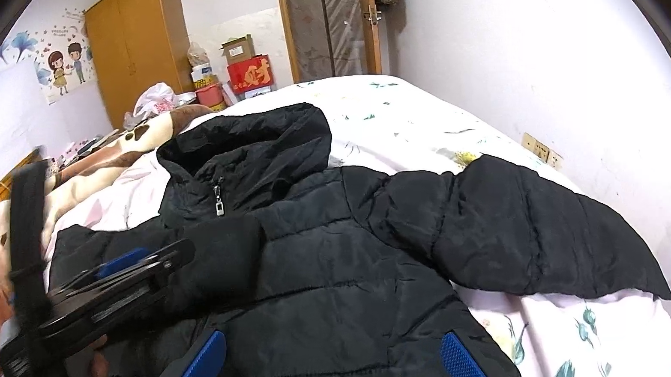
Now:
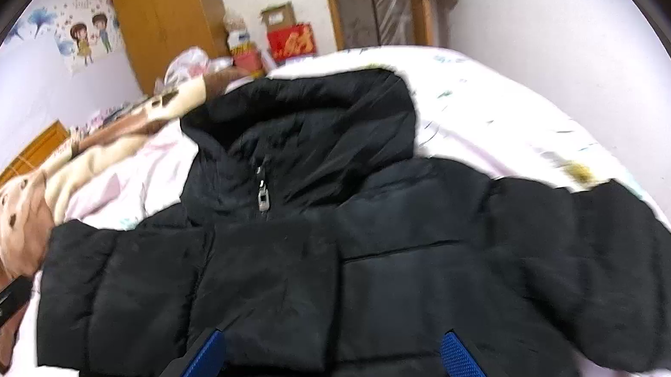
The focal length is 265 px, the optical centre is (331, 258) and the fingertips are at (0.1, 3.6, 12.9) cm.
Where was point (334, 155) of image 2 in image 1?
[268, 172]
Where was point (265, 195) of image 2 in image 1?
[221, 204]
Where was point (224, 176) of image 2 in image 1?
[192, 193]
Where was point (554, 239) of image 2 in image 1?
[421, 205]
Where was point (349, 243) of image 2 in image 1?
[274, 228]
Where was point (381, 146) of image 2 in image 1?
[300, 163]
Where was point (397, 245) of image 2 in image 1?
[306, 226]
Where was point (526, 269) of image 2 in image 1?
[394, 227]
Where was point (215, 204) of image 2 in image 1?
[185, 213]
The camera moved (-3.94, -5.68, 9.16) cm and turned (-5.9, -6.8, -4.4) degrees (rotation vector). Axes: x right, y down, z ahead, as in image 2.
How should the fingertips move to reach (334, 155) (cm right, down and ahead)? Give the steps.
In image 1: (268, 172)
Lens distortion: too large to triangulate
Depth ~ 24.1 cm
Right of the camera ~ 0.4 cm
Down from the camera ~ -9.9 cm
From the fingertips = (right, down, depth) - fingertips = (0.4, -9.9, 24.1) - (0.1, 3.6, 12.9) = (0.3, -13.5, 11.2) cm
Would the fingertips close on that exact spot? no
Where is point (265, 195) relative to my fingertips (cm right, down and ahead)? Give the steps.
In image 1: (221, 204)
Lens distortion: too large to triangulate
Depth ~ 25.2 cm
Right of the camera ~ -6.5 cm
Down from the camera ~ -6.3 cm
From the fingertips = (right, down, depth) - fingertips = (-6.5, -6.3, 25.2) - (0.1, 3.6, 12.9) = (-6.6, -9.9, 12.3) cm
Would the fingertips close on that exact spot? no
